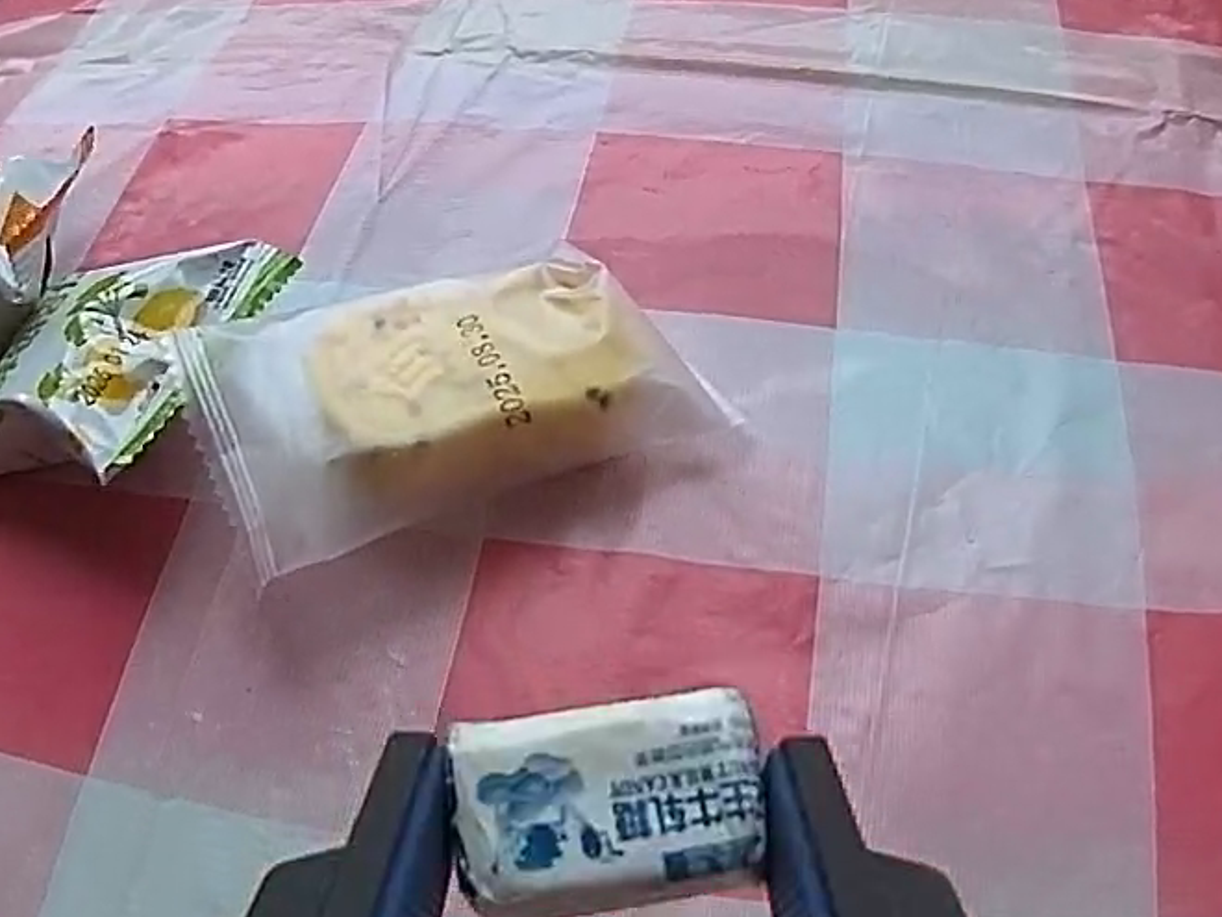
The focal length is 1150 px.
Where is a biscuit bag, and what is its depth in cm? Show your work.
Pixel: (350, 421)
Opposite edges: (213, 461), (647, 316)
Apparent size = sqrt((647 - 213)^2 + (461 - 316)^2) = 458 px
Actual size ≈ 7.5 cm
Distance from the camera = focal length * actual size / apparent size = 1150 * 7.5 / 458 = 18.8 cm
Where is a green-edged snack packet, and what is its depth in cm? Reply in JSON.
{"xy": [84, 388], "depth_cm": 18.5}
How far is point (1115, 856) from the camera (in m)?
0.151
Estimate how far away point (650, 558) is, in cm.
18.6
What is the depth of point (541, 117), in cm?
25.5
